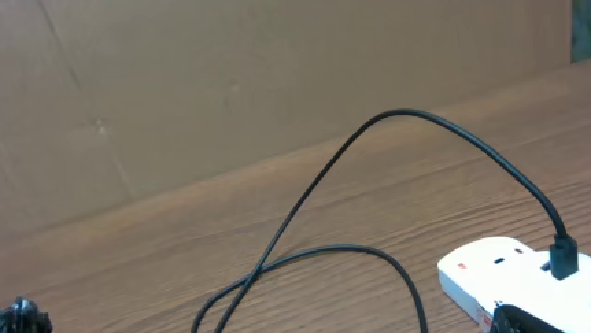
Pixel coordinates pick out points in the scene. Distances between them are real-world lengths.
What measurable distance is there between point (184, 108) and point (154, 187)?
4.95 inches

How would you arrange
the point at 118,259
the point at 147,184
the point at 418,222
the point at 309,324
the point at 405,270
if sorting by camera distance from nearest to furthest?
the point at 309,324
the point at 405,270
the point at 418,222
the point at 118,259
the point at 147,184

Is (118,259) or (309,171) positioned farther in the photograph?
(309,171)

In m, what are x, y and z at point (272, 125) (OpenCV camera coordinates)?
(-0.034, -0.058, 0.625)

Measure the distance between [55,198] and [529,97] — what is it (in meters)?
0.663

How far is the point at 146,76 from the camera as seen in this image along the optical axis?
1.889 feet

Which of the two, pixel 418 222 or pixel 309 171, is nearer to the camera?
pixel 418 222

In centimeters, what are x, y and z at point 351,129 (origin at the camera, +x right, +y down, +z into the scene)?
(8.0, -5.3, 64.4)

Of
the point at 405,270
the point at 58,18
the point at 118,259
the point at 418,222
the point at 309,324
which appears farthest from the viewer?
the point at 58,18

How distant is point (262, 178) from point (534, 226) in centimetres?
32.1

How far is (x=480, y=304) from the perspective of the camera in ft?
0.952

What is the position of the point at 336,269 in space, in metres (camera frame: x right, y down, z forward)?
(0.035, 0.090, 0.391)

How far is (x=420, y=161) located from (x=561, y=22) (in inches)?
12.49

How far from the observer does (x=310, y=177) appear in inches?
21.83

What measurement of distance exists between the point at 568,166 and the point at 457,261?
0.643 feet

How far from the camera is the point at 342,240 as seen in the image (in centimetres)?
42.5

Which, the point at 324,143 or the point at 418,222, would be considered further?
the point at 324,143

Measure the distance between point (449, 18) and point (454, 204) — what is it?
0.976 ft

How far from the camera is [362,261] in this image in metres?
0.394

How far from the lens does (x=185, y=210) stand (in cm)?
56.4

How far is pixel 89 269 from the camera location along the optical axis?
499 millimetres

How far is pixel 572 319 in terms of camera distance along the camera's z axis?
0.796 feet

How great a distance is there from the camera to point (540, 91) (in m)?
0.602
